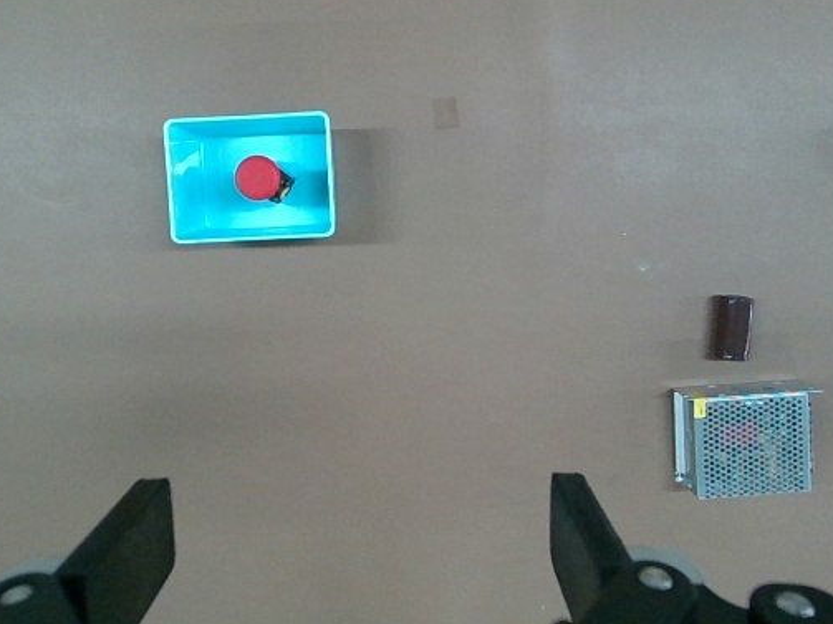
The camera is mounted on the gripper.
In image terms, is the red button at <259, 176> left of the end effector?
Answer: Yes.
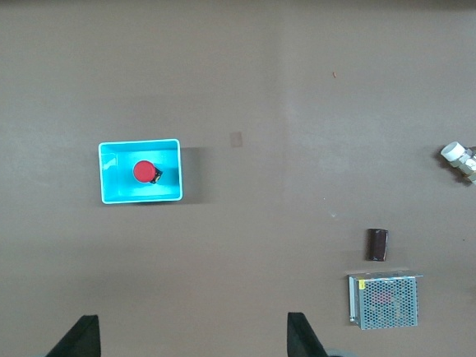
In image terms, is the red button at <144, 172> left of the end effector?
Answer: Yes.
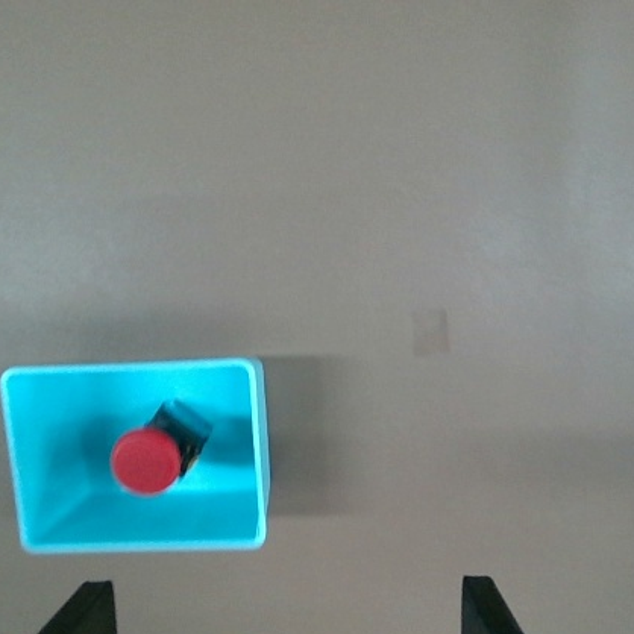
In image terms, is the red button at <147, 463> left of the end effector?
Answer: Yes.
